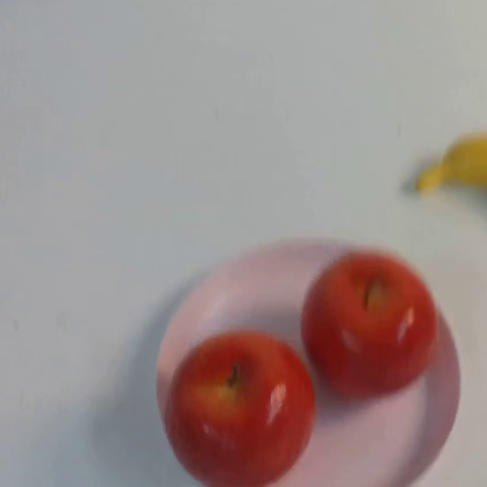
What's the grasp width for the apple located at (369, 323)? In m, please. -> It measures about 0.077 m.
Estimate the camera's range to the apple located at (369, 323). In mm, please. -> It's 375 mm away.
